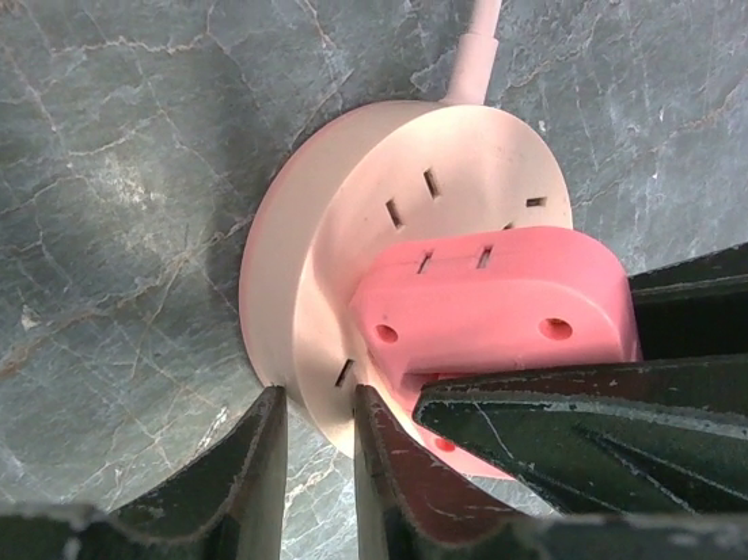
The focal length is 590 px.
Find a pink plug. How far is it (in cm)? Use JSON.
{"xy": [496, 301], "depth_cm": 10.8}
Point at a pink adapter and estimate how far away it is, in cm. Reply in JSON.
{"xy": [421, 175], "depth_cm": 13.9}
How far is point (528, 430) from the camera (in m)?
0.11
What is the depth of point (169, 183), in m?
0.14
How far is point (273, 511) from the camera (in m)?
0.11
